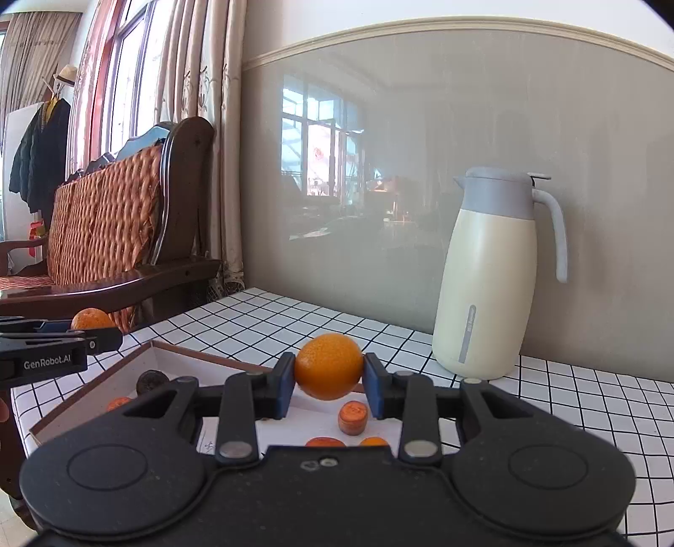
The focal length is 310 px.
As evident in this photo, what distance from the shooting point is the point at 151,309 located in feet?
1.935

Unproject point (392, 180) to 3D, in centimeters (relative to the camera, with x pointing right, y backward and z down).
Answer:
(11.2, -52.0, -18.5)

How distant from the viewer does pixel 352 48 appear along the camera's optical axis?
0.481 m

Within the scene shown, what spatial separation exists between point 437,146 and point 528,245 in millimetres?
236

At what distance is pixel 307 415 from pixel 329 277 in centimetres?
36.4

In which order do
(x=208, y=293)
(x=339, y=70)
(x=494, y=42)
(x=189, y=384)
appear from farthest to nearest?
(x=208, y=293) → (x=339, y=70) → (x=494, y=42) → (x=189, y=384)

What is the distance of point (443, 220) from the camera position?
48.8 cm

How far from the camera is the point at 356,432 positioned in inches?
11.10

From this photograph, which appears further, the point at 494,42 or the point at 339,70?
the point at 339,70

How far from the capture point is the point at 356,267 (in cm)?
60.0

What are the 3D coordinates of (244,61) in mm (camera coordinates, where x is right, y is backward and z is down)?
(-208, -610, -558)

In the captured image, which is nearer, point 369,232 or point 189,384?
point 189,384

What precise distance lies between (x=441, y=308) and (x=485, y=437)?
0.368 meters

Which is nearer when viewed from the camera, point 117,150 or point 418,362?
point 418,362

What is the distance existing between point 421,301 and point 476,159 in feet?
0.860

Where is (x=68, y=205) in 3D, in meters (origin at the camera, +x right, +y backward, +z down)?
(-1.296, -1.120, -0.404)

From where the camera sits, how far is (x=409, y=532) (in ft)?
0.119

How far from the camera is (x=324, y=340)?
0.137 metres

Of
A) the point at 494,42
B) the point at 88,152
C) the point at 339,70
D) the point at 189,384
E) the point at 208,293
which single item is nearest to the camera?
the point at 189,384

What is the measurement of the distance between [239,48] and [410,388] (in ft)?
2.645

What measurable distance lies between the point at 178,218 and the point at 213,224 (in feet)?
0.306

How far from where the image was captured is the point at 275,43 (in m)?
0.583

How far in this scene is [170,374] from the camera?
35.7 cm
